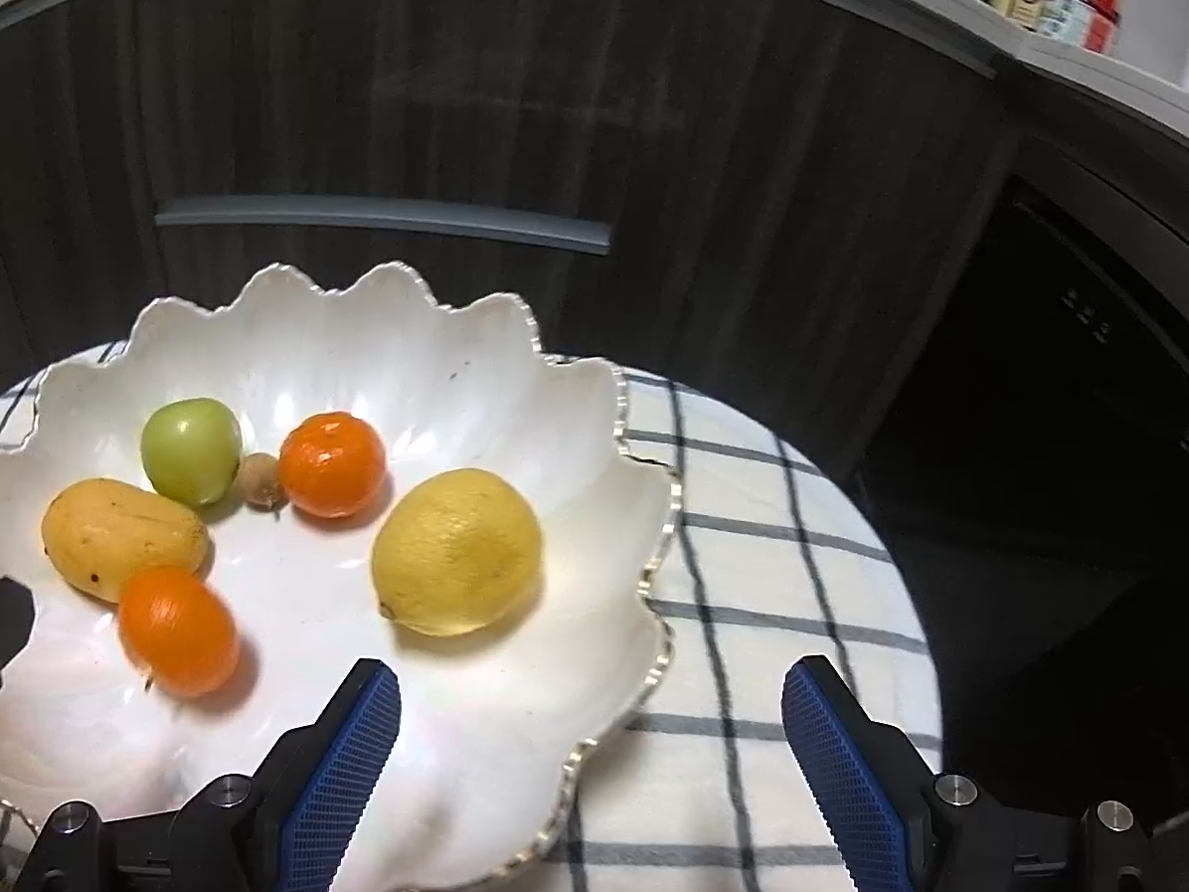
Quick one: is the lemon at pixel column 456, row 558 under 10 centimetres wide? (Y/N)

Y

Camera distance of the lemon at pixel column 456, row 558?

approx. 19.1 centimetres

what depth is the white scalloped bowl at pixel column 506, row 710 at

approx. 20.3 centimetres

